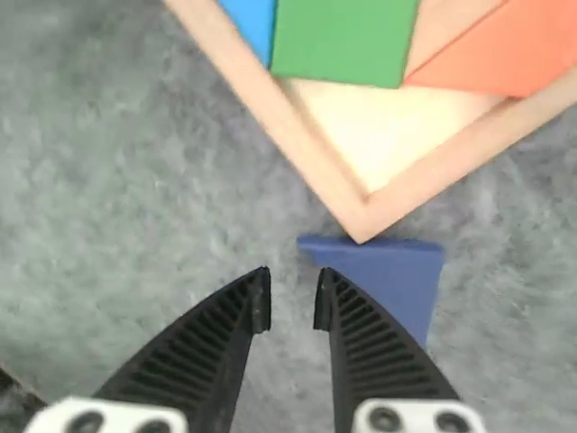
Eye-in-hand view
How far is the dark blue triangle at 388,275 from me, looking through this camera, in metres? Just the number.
0.135

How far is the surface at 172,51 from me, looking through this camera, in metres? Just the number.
0.116

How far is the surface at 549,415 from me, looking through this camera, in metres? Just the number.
0.172

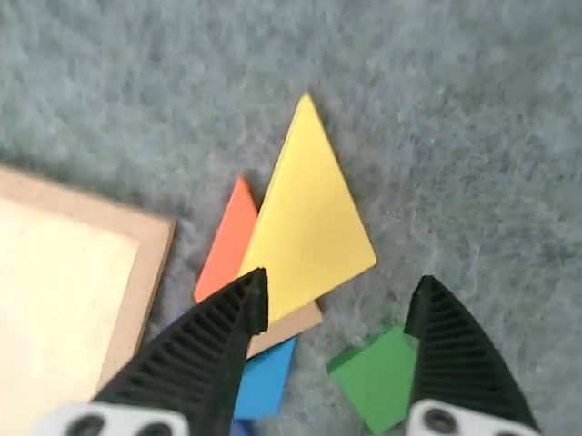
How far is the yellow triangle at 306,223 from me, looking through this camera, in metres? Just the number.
0.148

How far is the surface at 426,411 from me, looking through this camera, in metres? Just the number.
0.075

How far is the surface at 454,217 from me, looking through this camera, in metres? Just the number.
0.166

